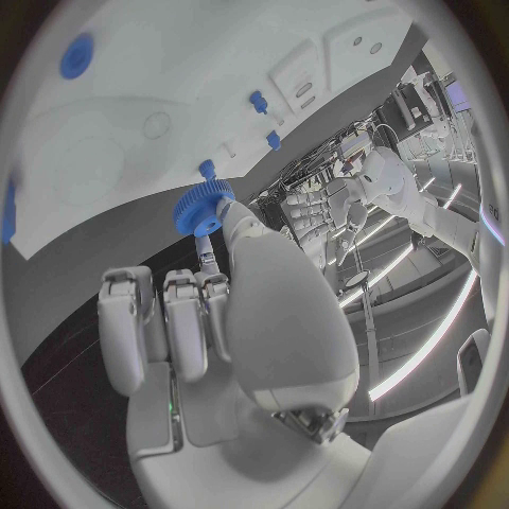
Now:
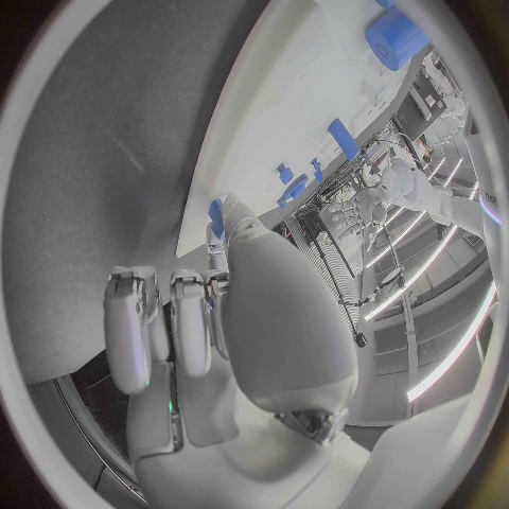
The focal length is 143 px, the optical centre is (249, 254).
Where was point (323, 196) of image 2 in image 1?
[288, 185]
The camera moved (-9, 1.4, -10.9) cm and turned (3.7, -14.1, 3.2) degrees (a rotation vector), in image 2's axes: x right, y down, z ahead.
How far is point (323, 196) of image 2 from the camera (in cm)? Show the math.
Match in image 1: (288, 185)
Lens distortion: too large to triangulate
Depth ≈ 81.3 cm
